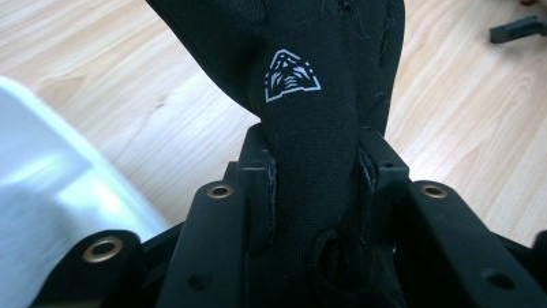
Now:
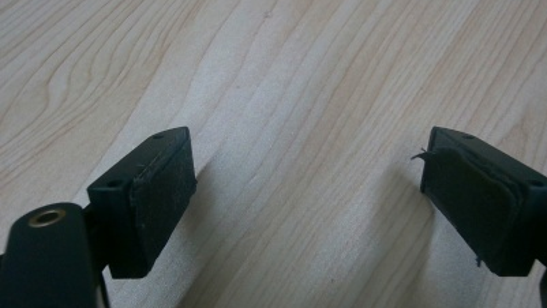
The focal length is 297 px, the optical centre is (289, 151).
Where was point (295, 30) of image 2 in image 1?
[392, 90]
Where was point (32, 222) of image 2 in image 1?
on the gripper
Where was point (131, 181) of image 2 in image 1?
on the gripper
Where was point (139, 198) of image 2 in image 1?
on the gripper
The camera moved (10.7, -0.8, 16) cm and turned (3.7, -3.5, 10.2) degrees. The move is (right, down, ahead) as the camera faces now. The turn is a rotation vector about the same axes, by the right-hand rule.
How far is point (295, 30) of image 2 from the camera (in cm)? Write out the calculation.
Match in image 1: (392, 90)
Lens distortion: small
Corrected for the turn = (392, 90) rotated by (-3.7, 3.5, -10.2) degrees = (400, 90)
Shift in x = 400 - 295 = 105 px
Pixels from centre = 400 - 289 = 111 px
Depth = (focal length * move right - pixels from centre * move ahead) / shift = (297 * 10.7 - 111 * 16) / 105 = (3177.9 - 1776) / 105 = 1401.9 / 105 = 13.4 cm
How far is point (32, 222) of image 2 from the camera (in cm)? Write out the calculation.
Match in image 1: it moves with the camera, so can't triangulate
Estimated depth: about 5.9 cm
